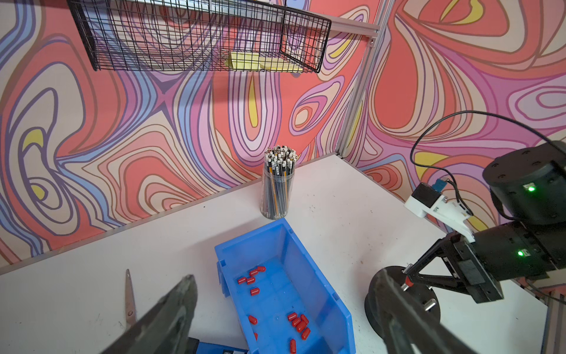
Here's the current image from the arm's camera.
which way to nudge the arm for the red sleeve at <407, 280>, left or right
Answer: right
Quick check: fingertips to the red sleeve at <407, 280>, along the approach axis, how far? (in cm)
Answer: 16.7 centimetres
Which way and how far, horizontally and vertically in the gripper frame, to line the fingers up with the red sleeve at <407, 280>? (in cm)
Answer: right 21.6 centimetres, then down 22.4 centimetres
